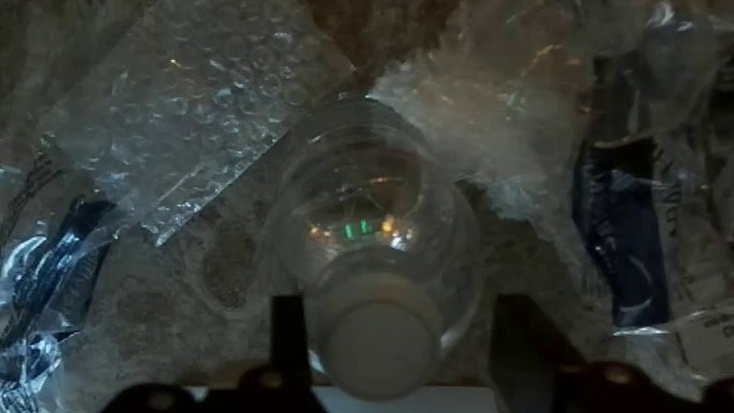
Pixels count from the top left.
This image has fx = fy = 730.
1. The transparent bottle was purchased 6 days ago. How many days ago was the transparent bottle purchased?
The transparent bottle was purchased 6 days ago.
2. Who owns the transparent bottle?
The owner of the transparent bottle cannot be determined from the photo.
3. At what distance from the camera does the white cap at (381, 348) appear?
0.164 m
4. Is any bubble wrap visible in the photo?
Yes, bubble wrap is visible in the photo.
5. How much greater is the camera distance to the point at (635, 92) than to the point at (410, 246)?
0.070 m
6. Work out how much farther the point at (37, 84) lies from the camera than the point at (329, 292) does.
0.160 m
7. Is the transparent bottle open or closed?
The transparent bottle is closed.
